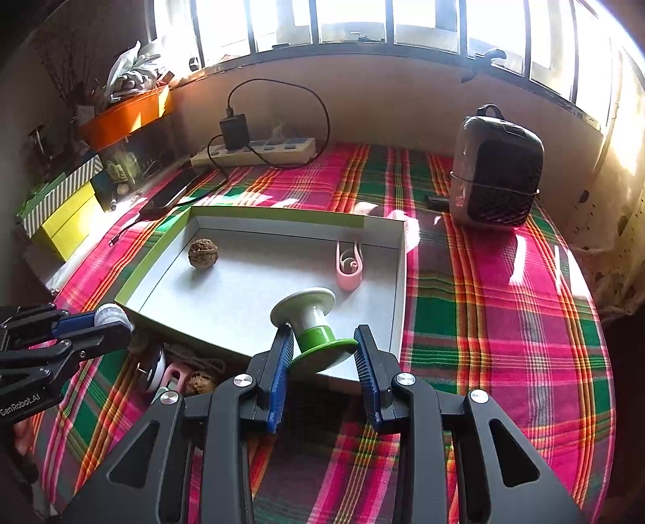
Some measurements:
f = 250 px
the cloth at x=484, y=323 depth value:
17 cm
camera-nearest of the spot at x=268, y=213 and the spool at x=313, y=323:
the spool at x=313, y=323
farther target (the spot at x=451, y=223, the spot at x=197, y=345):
the spot at x=451, y=223
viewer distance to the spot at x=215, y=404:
6 cm
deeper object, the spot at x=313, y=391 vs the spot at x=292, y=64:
the spot at x=292, y=64
